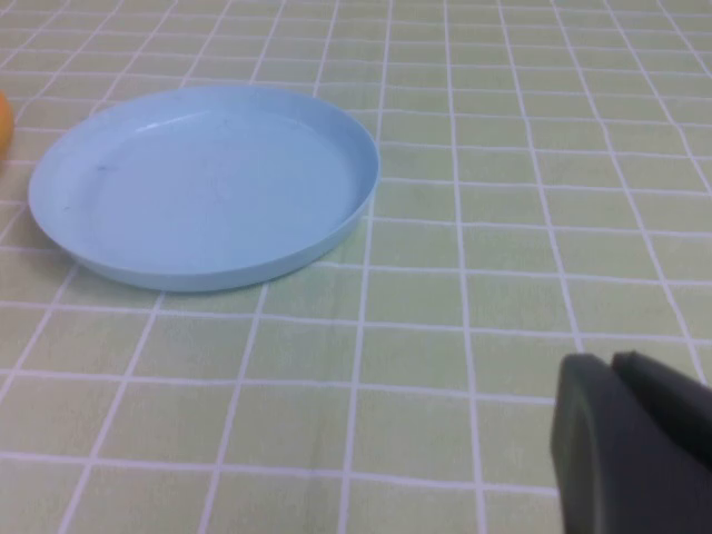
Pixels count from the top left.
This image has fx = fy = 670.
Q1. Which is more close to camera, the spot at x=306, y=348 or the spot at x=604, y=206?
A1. the spot at x=306, y=348

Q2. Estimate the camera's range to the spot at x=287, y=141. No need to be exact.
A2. 408 mm

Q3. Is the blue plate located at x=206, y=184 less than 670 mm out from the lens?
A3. yes

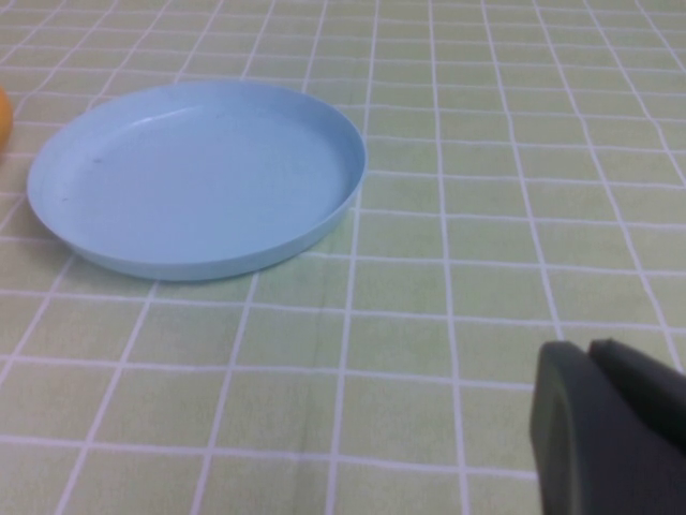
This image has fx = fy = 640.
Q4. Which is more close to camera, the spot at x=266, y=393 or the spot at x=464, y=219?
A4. the spot at x=266, y=393

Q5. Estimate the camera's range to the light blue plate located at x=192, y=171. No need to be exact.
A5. 380 mm

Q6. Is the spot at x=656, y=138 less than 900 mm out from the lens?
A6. yes

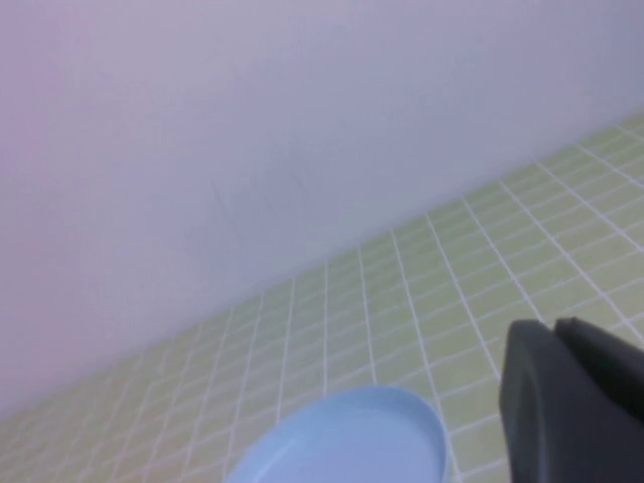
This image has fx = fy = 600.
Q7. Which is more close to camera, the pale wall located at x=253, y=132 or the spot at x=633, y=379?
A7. the spot at x=633, y=379

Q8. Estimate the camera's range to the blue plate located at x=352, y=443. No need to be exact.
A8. 446 mm

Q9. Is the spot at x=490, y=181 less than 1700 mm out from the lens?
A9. yes

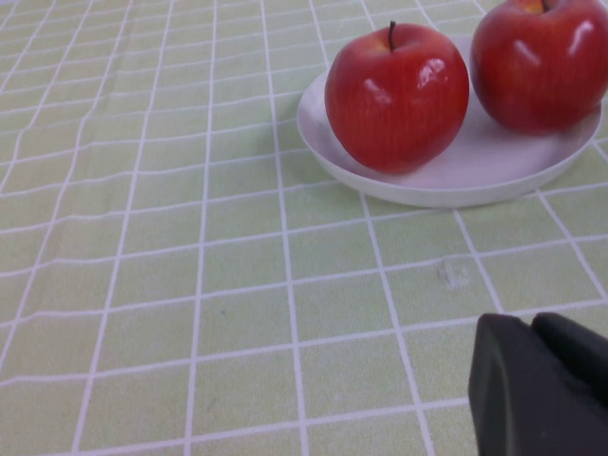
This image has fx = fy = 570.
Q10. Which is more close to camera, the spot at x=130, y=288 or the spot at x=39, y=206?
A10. the spot at x=130, y=288

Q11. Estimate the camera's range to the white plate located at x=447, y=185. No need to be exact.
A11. 337 mm

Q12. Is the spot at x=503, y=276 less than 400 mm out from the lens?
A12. yes

